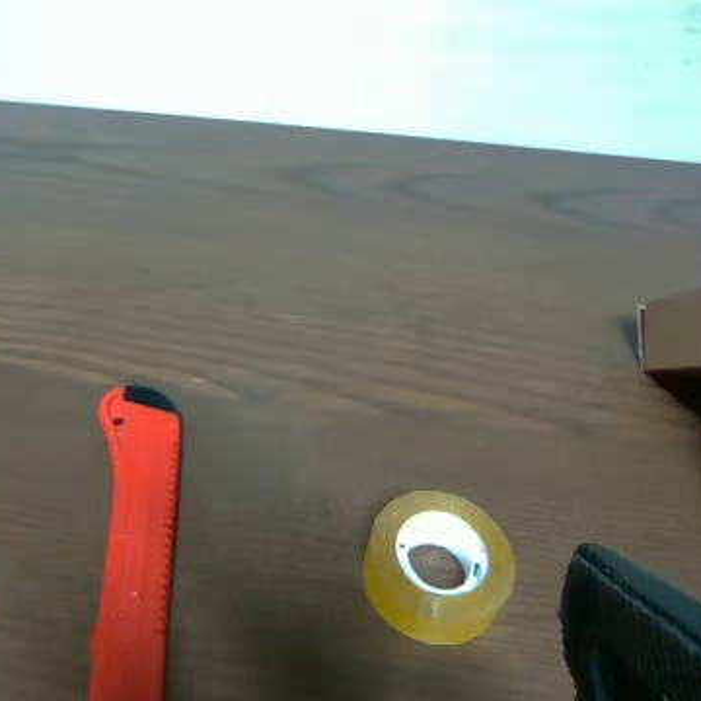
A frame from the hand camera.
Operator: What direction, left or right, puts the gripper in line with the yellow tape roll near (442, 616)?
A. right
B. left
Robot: A. right
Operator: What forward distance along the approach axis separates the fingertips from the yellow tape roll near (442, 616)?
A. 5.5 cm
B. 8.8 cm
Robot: B. 8.8 cm
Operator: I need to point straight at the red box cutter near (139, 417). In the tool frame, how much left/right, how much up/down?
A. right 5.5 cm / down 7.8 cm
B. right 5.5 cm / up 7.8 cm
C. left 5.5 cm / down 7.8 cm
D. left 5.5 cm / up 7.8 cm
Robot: C. left 5.5 cm / down 7.8 cm
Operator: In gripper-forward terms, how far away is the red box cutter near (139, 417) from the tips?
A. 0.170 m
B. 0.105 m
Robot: A. 0.170 m
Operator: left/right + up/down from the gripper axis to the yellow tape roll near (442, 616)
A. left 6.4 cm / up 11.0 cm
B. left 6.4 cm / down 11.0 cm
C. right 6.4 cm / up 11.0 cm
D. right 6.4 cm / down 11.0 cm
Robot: D. right 6.4 cm / down 11.0 cm
